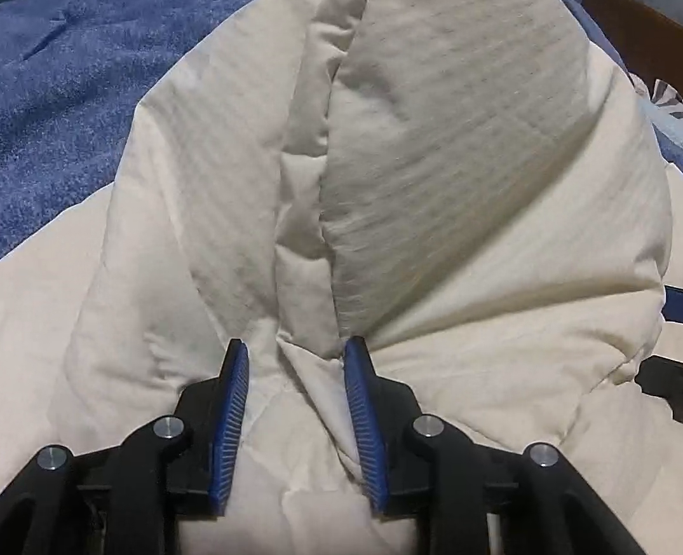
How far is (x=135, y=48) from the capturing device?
267 millimetres

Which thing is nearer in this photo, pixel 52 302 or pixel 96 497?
pixel 96 497

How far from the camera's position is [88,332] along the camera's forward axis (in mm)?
96

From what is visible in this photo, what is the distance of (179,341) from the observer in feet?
0.350

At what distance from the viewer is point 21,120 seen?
18.7cm

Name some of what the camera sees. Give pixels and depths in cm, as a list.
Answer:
- large cream padded jacket (458,176): 10.2 cm

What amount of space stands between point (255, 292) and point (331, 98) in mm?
60

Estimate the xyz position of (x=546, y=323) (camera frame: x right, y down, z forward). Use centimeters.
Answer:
(7.0, 1.6, 11.9)

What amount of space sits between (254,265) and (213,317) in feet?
0.070

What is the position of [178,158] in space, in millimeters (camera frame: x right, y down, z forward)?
(-52, -38, 114)

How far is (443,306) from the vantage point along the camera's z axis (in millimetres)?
118

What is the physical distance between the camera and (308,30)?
0.103 meters

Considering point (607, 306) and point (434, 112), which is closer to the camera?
point (434, 112)

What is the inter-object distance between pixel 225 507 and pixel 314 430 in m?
0.035

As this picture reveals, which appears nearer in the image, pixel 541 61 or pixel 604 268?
pixel 541 61

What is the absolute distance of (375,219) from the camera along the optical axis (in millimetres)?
102

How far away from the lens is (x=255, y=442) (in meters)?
0.093
